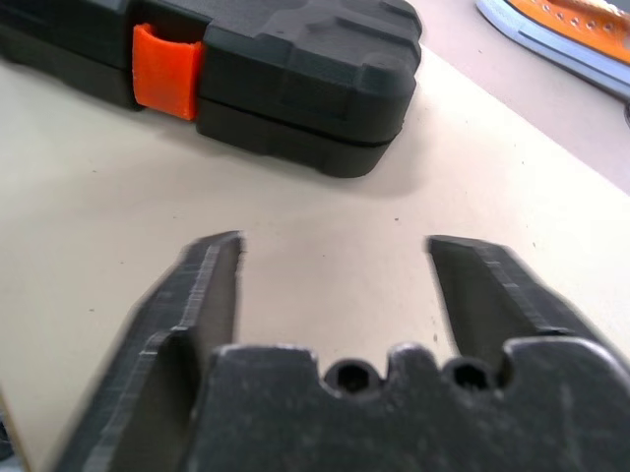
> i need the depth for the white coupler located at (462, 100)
I don't see the white coupler anywhere in the frame.
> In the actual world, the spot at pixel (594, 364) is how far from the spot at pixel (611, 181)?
They're about 12.7in apart.
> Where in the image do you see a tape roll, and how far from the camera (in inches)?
I don't see any tape roll in this image.
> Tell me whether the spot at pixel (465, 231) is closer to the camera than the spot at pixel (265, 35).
Nope
